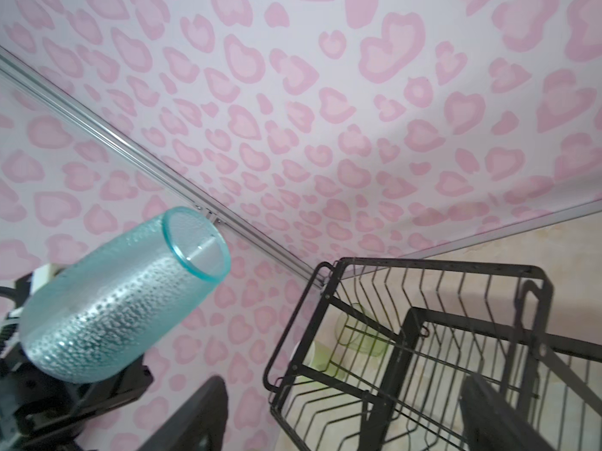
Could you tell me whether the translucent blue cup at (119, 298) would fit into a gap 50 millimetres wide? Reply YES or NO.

NO

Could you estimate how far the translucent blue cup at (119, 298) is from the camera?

That's 17.9 centimetres.

